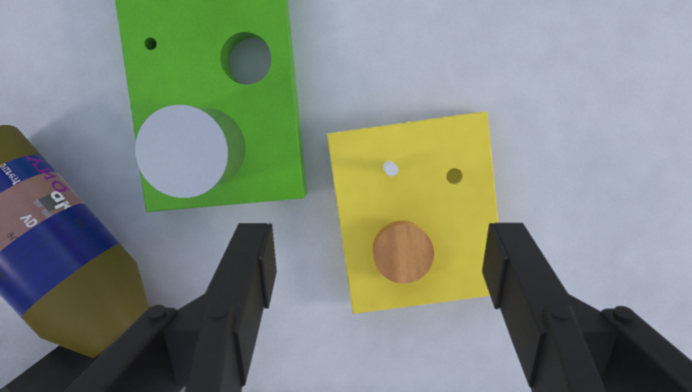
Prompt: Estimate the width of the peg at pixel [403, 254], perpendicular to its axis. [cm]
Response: 2.4 cm

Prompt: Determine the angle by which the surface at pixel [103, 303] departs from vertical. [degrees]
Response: 46°

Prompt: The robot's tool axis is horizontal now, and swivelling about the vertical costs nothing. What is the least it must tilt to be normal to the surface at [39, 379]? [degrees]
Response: 0°

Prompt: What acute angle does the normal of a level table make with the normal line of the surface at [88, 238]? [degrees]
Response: 70°

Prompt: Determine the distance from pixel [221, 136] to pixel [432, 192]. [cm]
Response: 8.7 cm

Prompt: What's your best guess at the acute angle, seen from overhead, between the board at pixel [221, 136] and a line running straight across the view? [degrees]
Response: 85°

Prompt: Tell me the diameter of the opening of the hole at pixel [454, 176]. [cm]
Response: 0.7 cm

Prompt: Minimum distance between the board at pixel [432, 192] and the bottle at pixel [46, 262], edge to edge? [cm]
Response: 7.6 cm

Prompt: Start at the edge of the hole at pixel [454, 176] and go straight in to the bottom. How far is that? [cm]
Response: 0.4 cm

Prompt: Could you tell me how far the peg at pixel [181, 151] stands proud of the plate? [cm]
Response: 3.0 cm

